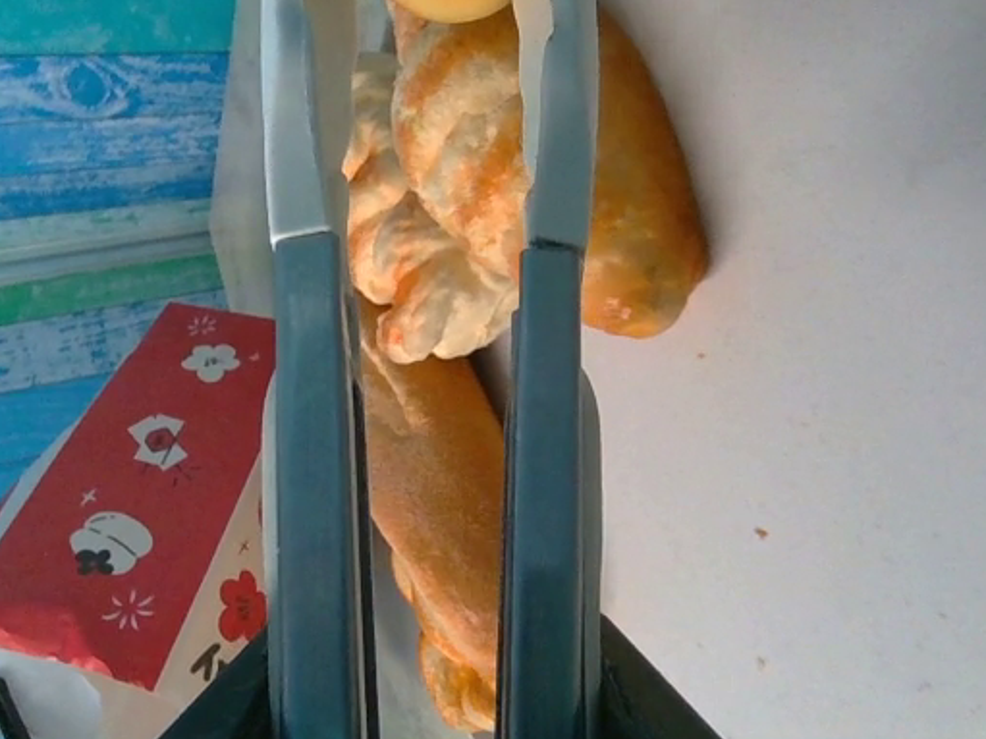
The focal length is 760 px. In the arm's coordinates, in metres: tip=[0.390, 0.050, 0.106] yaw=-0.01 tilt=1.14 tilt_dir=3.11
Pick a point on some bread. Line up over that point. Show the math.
Bread: at (433, 425)
Spot straight below the gripper: (946, 472)
Gap right in the picture ~ -0.144 m
Gap up in the picture ~ -0.054 m (measured in the arm's xy plane; from this camera angle, the point appears above the landing spot)
Picture right, in the arm's axes = (cos(yaw), sin(yaw)) = (cos(-0.01), sin(-0.01)) = (1.000, -0.010)
Picture up, in the arm's axes = (-sin(yaw), cos(yaw)) = (0.010, 1.000)
Move = gap right * picture right + gap up * picture up = -0.144 * (1.000, -0.010) + (-0.054) * (0.010, 1.000) = (-0.145, -0.053) m
New position = tip + move = (0.390, 0.050) + (-0.145, -0.053) = (0.245, -0.003) m
Distance to move = sqrt((-0.145)**2 + (-0.053)**2) = 0.154 m
Already lined up (within 0.02 m)? 0.154 >= 0.02, so no
